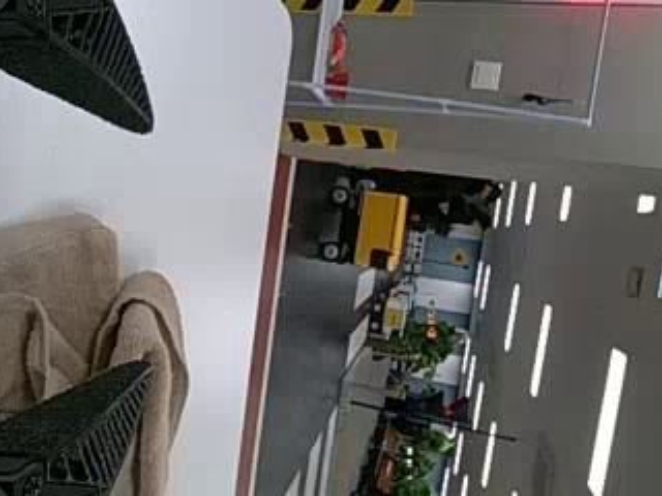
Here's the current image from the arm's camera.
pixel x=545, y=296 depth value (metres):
6.351
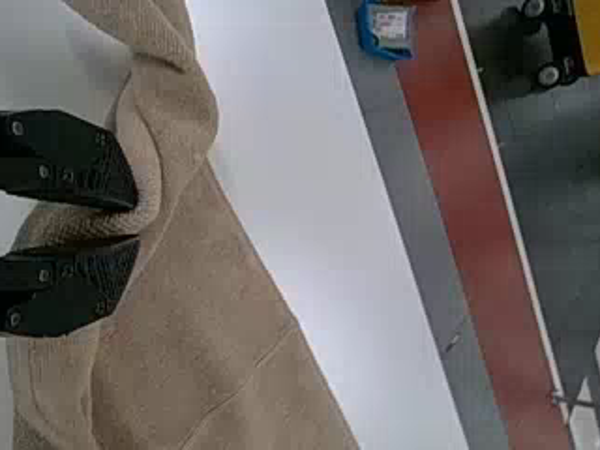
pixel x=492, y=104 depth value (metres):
2.806
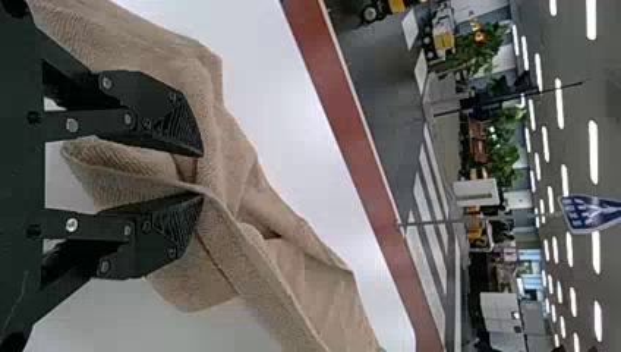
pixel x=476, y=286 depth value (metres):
7.963
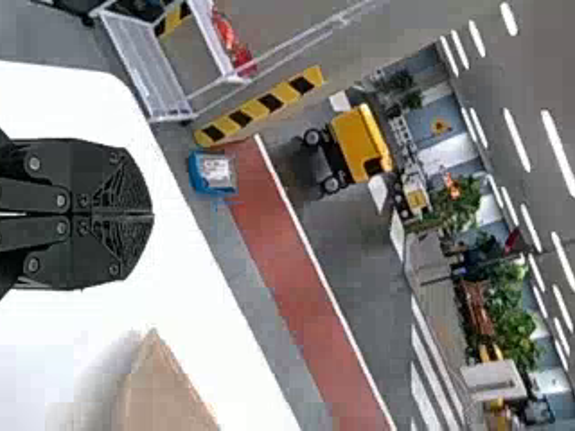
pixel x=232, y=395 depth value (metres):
0.502
